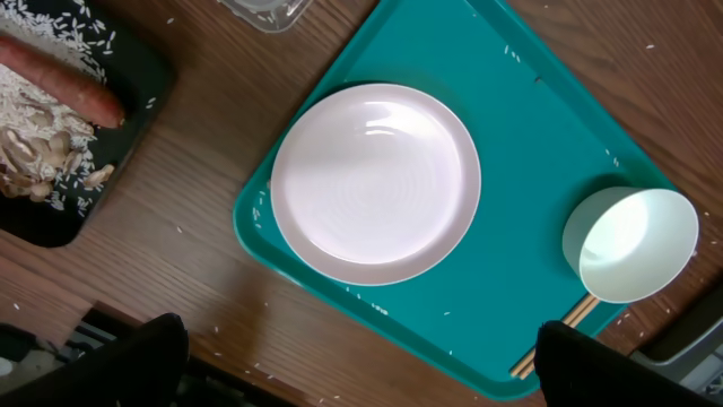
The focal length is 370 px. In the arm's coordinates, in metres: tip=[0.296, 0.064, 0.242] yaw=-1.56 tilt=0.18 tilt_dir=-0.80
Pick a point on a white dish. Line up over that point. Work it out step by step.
White dish: at (377, 176)
Spot straight below the gripper: (327, 152)
Error right in the image ≈ 0.046 m
Error up in the image ≈ -0.023 m
Image right, in the arm's axes = (cos(yaw), sin(yaw)) = (cos(-1.56), sin(-1.56)) = (0.011, -1.000)
Image up, in the arm's axes = (-sin(yaw), cos(yaw)) = (1.000, 0.011)
Move = error right × image right + error up × image up = 0.046 × (0.011, -1.000) + (-0.023) × (1.000, 0.011) = (-0.022, -0.046) m
Target = tip + move = (0.296, 0.064) + (-0.022, -0.046) = (0.274, 0.018) m
Length of the move = √((-0.022)² + (-0.046)²) = 0.051 m
Lined up before moving (within 0.02 m)? 0.051 ≥ 0.02, so no
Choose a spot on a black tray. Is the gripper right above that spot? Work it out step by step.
Black tray: at (139, 72)
Spot straight below the gripper: (327, 152)
Error right in the image ≈ -0.144 m
Error up in the image ≈ 0.066 m
Image right, in the arm's axes = (cos(yaw), sin(yaw)) = (cos(-1.56), sin(-1.56)) = (0.011, -1.000)
Image up, in the arm's axes = (-sin(yaw), cos(yaw)) = (1.000, 0.011)
Move = error right × image right + error up × image up = -0.144 × (0.011, -1.000) + 0.066 × (1.000, 0.011) = (0.064, 0.145) m
Target = tip + move = (0.296, 0.064) + (0.064, 0.145) = (0.360, 0.209) m
Length of the move = √(0.064² + 0.145²) = 0.158 m
Lined up (within 0.02 m)? 0.158 ≥ 0.02, so no
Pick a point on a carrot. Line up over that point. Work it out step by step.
Carrot: at (63, 83)
Spot straight below the gripper: (327, 152)
Error right in the image ≈ -0.185 m
Error up in the image ≈ 0.059 m
Image right, in the arm's axes = (cos(yaw), sin(yaw)) = (cos(-1.56), sin(-1.56)) = (0.011, -1.000)
Image up, in the arm's axes = (-sin(yaw), cos(yaw)) = (1.000, 0.011)
Move = error right × image right + error up × image up = -0.185 × (0.011, -1.000) + 0.059 × (1.000, 0.011) = (0.057, 0.186) m
Target = tip + move = (0.296, 0.064) + (0.057, 0.186) = (0.353, 0.250) m
Length of the move = √(0.057² + 0.186²) = 0.195 m
Lined up before moving (within 0.02 m)? 0.195 ≥ 0.02, so no
